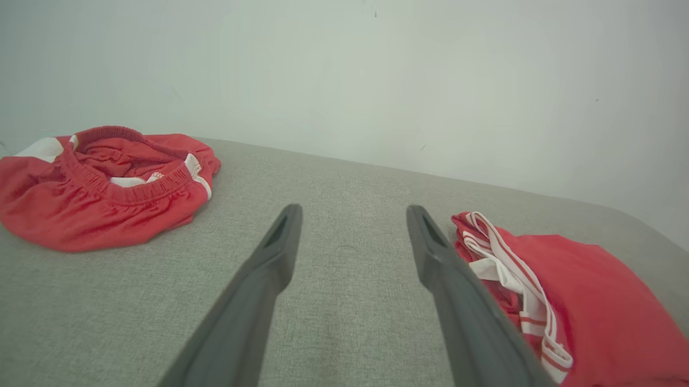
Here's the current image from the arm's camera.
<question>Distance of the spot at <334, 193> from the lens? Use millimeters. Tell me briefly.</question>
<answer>That's 336 mm.</answer>
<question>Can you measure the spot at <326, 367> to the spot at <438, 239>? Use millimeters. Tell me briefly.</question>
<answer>I get 137 mm.</answer>
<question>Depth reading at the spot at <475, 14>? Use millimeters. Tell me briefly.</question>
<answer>The depth is 499 mm.</answer>
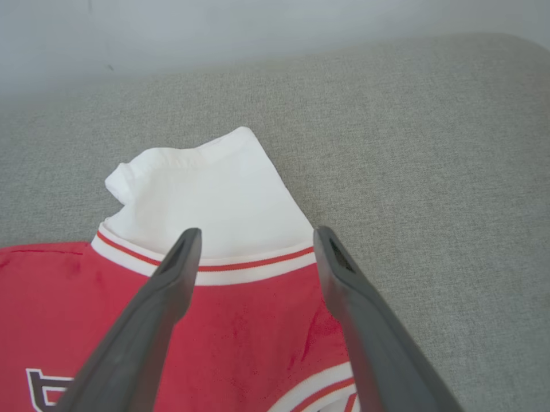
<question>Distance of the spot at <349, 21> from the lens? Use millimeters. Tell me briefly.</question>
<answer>That's 403 mm.</answer>
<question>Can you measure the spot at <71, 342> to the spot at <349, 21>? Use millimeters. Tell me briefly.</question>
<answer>I get 474 mm.</answer>
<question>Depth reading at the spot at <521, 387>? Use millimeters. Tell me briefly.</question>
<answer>The depth is 154 mm.</answer>
